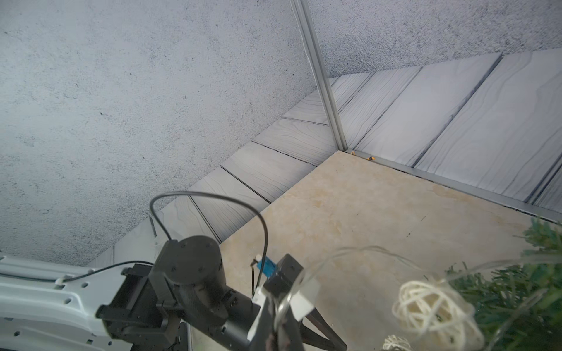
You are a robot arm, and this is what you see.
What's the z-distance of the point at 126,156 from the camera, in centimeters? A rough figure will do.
Depth: 51 cm.
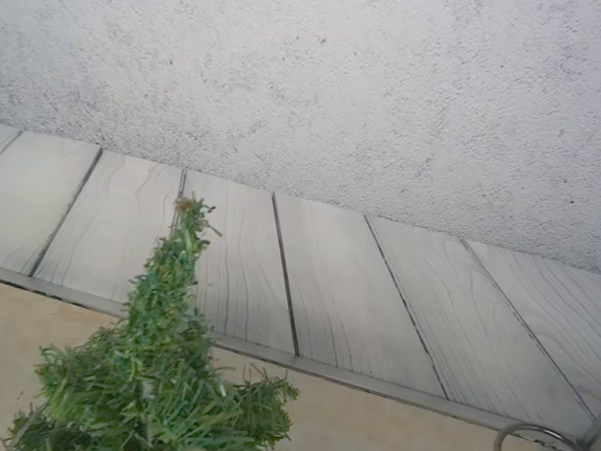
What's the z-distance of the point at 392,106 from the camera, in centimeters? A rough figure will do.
Depth: 52 cm.
